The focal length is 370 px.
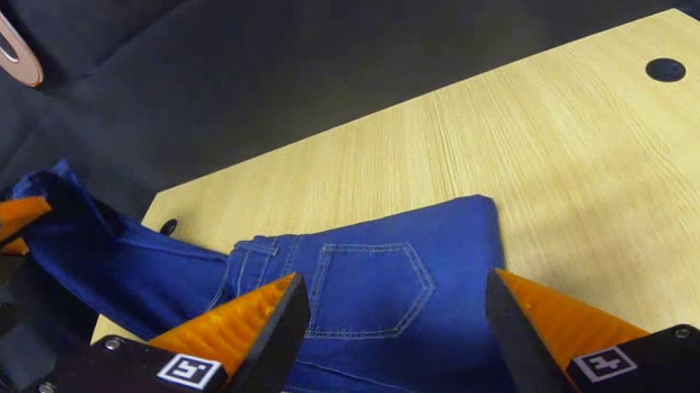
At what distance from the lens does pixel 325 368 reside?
28.8cm

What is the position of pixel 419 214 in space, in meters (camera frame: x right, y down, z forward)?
(0.066, 0.021, 0.338)

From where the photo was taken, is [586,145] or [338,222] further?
[338,222]

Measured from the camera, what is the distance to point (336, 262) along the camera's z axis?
351 millimetres

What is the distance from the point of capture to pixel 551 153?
0.34 metres

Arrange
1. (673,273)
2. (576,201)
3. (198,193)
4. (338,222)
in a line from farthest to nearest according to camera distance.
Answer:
(198,193) > (338,222) > (576,201) > (673,273)

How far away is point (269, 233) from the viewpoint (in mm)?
515

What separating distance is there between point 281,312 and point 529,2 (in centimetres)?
47.7

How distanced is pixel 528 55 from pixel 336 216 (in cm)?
37.9

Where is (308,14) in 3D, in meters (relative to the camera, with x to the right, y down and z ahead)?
(-0.058, -0.256, 0.397)

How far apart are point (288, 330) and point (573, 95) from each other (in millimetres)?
422

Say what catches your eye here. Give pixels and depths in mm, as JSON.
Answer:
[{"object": "table", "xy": [678, 208], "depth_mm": 221}, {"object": "back pocket", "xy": [368, 289], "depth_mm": 318}]

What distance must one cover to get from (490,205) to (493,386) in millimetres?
182

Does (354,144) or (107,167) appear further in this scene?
(107,167)

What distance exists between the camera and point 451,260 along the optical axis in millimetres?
293

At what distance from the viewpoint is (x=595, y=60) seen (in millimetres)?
367

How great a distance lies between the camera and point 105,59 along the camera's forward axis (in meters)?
0.45

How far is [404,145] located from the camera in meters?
0.48
